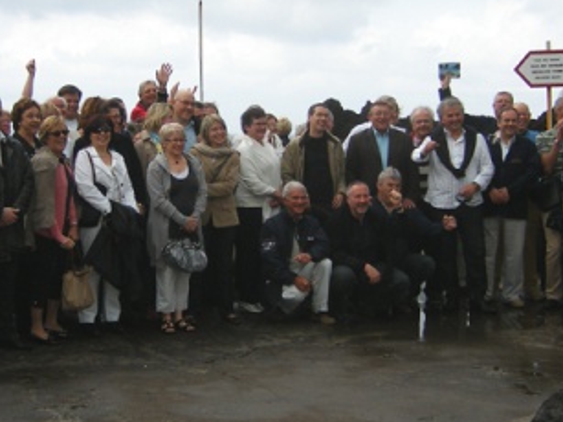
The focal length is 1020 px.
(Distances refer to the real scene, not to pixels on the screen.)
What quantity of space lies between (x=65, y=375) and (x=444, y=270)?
495 centimetres

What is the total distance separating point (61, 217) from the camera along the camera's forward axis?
944cm

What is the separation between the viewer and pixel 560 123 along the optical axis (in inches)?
473

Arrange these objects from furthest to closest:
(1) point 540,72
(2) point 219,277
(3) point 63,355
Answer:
1. (1) point 540,72
2. (2) point 219,277
3. (3) point 63,355

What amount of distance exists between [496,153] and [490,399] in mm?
4560

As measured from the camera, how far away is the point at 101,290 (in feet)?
33.2

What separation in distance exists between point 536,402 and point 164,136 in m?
4.52

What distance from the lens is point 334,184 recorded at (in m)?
11.6

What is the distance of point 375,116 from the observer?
11.8 metres

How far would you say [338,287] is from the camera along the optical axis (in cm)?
1089

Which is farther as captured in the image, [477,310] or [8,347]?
[477,310]

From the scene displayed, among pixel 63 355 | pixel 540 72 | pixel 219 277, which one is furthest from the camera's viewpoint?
pixel 540 72

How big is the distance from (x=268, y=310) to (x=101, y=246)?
2.27 m

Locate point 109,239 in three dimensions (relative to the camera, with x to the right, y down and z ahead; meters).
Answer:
(-1.65, 0.27, 9.74)

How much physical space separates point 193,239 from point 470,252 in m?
3.23

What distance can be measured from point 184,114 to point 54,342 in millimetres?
3027

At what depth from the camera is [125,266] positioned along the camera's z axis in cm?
992

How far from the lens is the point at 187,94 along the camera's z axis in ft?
36.8

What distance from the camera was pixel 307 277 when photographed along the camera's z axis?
1094 centimetres

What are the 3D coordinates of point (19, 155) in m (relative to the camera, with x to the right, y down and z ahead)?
(-2.37, -0.50, 9.13)

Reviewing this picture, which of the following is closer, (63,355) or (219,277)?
(63,355)

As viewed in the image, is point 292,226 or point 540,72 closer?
point 292,226

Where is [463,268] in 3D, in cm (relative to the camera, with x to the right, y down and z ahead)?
(211, 67, 1206)
